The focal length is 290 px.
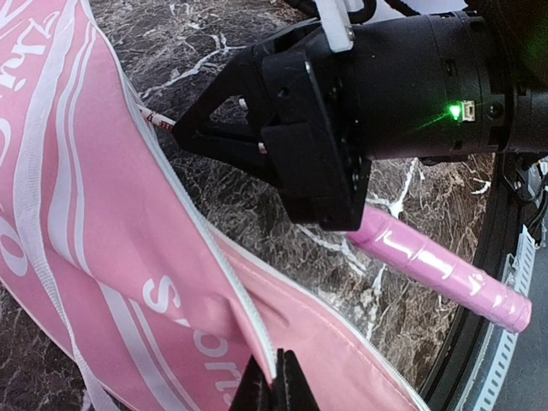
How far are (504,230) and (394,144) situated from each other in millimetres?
316

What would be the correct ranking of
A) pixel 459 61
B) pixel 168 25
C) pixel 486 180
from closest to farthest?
pixel 459 61, pixel 168 25, pixel 486 180

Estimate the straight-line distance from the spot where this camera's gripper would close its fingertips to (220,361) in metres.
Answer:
0.070

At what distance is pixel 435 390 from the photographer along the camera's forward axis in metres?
0.194

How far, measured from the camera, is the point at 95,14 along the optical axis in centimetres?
23.4

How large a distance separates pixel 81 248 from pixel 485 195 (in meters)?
0.401

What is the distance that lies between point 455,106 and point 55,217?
0.694ft

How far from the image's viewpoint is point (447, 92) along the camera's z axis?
73mm

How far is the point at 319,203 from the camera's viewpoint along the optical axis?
0.314ft

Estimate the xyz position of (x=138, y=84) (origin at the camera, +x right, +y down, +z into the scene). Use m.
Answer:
(-0.109, -0.104, 0.219)

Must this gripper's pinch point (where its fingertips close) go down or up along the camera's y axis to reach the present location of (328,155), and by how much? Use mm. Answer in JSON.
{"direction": "up", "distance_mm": 68}

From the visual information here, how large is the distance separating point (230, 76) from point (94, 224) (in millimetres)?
119

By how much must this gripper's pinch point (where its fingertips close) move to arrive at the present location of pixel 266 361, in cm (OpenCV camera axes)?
(-0.2, -0.9, -1.6)

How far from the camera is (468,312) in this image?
22.8cm

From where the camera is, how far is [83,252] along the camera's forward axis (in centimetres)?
14.9

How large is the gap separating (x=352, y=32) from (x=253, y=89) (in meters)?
0.040

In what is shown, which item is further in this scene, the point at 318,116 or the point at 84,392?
the point at 84,392

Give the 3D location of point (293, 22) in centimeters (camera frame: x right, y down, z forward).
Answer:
(3.1, -21.4, 29.7)

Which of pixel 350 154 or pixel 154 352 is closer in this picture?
pixel 350 154

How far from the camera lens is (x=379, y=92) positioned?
0.275ft

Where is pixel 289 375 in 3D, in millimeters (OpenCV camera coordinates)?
(6, 47, 73)

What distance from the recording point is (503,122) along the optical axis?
0.070m

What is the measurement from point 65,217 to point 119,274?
52mm

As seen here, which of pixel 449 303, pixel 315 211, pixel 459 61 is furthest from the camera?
pixel 449 303

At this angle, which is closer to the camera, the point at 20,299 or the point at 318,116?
the point at 318,116

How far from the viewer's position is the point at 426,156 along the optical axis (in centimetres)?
9.5

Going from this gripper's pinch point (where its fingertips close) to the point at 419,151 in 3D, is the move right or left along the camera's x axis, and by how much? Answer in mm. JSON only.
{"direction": "right", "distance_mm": 52}
